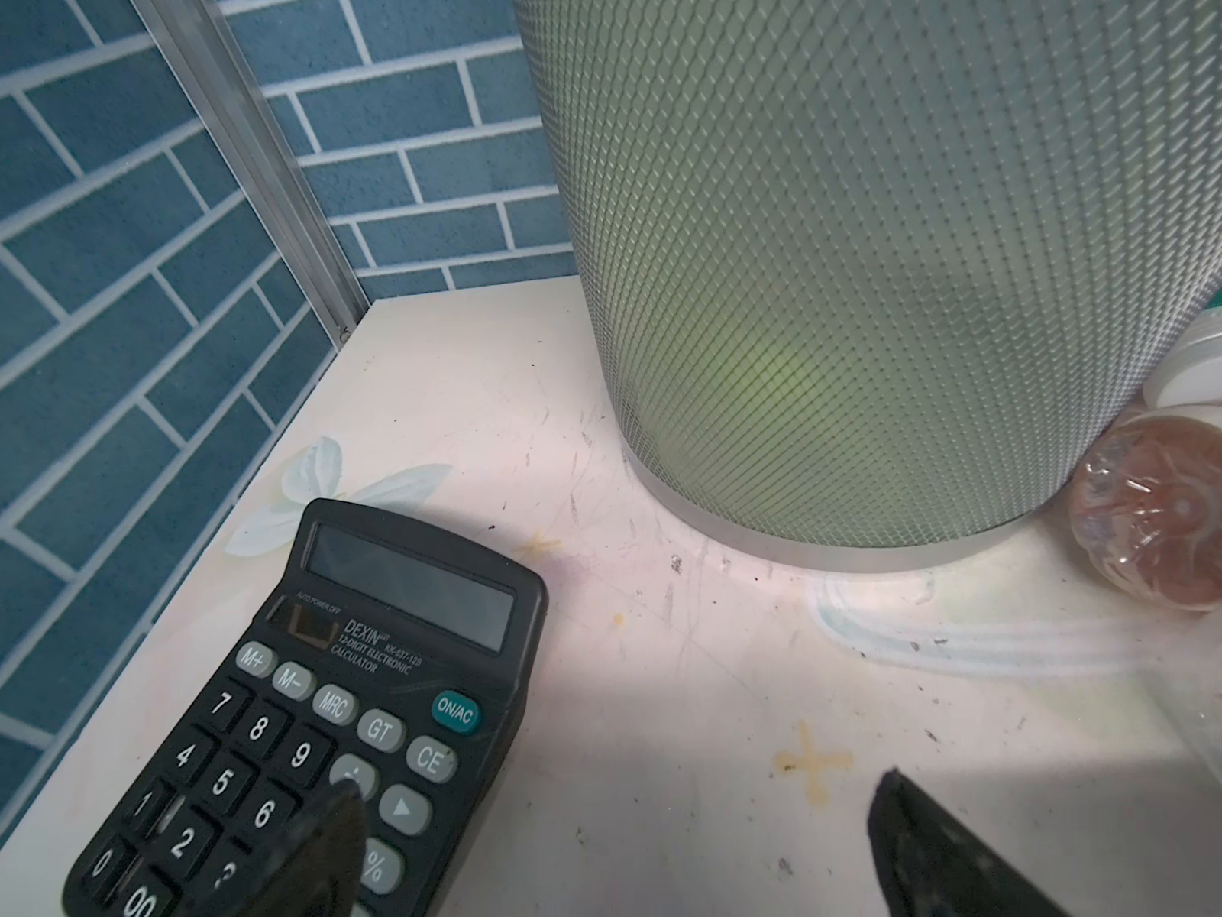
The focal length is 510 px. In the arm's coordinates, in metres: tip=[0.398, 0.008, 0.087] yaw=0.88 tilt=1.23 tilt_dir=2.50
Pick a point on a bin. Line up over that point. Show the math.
Bin: at (852, 277)
Spot straight below the gripper: (645, 884)
Offset right in the picture ≈ 0.064 m
Offset up in the picture ≈ 0.092 m
Picture right, in the arm's axes = (cos(yaw), sin(yaw)) = (cos(0.88), sin(0.88)) = (0.637, 0.771)
Picture up, in the arm's axes = (-sin(yaw), cos(yaw)) = (-0.771, 0.637)
Move = offset right * picture right + offset up * picture up = 0.064 * (0.637, 0.771) + 0.092 * (-0.771, 0.637) = (-0.030, 0.108) m
New position = tip + move = (0.398, 0.008) + (-0.030, 0.108) = (0.368, 0.116) m
Length of the move = sqrt((-0.030)^2 + 0.108^2) = 0.112 m
Lined up to begin with (within 0.02 m)? 0.112 >= 0.02, so no
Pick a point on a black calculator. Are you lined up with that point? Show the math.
Black calculator: at (314, 715)
Spot straight below the gripper: (645, 884)
Offset right in the picture ≈ -0.111 m
Offset up in the picture ≈ 0.045 m
Picture right, in the arm's axes = (cos(yaw), sin(yaw)) = (cos(0.88), sin(0.88)) = (0.637, 0.771)
Picture up, in the arm's axes = (-sin(yaw), cos(yaw)) = (-0.771, 0.637)
Move = offset right * picture right + offset up * picture up = -0.111 * (0.637, 0.771) + 0.045 * (-0.771, 0.637) = (-0.105, -0.057) m
New position = tip + move = (0.398, 0.008) + (-0.105, -0.057) = (0.293, -0.049) m
Length of the move = sqrt((-0.105)^2 + (-0.057)^2) = 0.119 m
Lined up (within 0.02 m)? 0.119 >= 0.02, so no
